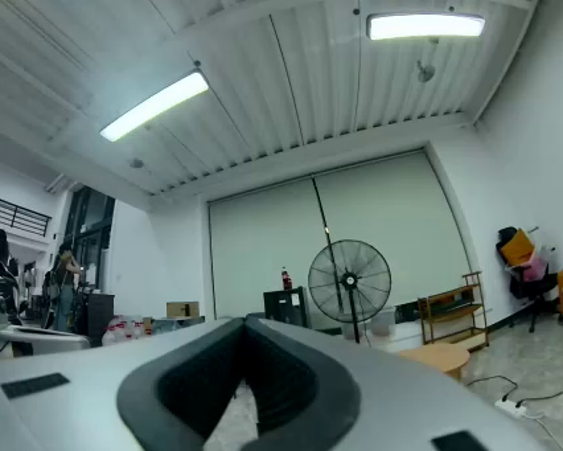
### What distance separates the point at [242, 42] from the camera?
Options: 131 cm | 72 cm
131 cm

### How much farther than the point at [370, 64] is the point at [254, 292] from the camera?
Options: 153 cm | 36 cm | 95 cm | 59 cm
95 cm

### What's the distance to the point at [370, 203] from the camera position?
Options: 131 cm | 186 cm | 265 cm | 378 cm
265 cm

